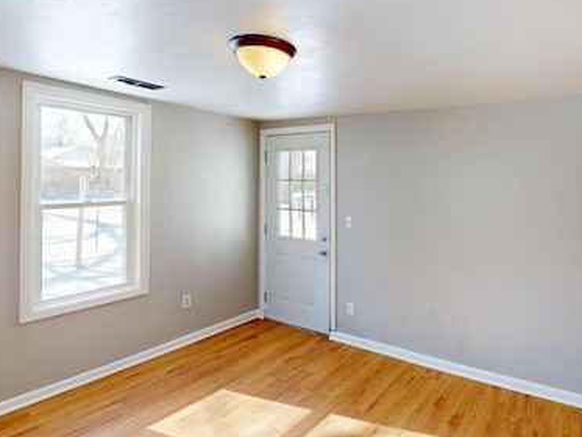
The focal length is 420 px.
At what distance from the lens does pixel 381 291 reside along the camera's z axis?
382cm

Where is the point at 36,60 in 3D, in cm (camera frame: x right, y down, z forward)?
(-143, -91, 276)

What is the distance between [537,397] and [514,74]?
2305 mm

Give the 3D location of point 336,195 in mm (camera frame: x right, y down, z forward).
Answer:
(476, -221, 4137)

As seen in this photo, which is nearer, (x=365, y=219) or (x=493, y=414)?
(x=493, y=414)

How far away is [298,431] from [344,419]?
0.32 meters

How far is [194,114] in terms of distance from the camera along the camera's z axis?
13.8ft

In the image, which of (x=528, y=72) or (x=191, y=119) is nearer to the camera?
(x=528, y=72)

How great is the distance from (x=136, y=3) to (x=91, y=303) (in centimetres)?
245

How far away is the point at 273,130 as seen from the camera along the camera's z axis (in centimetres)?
466

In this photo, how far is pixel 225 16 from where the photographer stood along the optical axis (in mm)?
1844

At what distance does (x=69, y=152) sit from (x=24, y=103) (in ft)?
1.57

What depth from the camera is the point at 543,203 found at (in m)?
2.83

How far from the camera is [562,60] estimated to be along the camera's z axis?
2054 millimetres

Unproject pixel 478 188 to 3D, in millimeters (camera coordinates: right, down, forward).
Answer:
(1516, -247, 3166)

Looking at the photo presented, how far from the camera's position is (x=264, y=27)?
6.24 ft

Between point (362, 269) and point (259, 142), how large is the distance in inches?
73.9

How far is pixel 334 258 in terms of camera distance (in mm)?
4183

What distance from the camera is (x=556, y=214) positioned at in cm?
277

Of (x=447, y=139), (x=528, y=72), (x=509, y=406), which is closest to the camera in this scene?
(x=528, y=72)

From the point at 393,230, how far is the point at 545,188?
133cm

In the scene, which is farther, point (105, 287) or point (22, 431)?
point (105, 287)

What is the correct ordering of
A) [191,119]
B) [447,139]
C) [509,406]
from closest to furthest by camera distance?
[509,406] → [447,139] → [191,119]
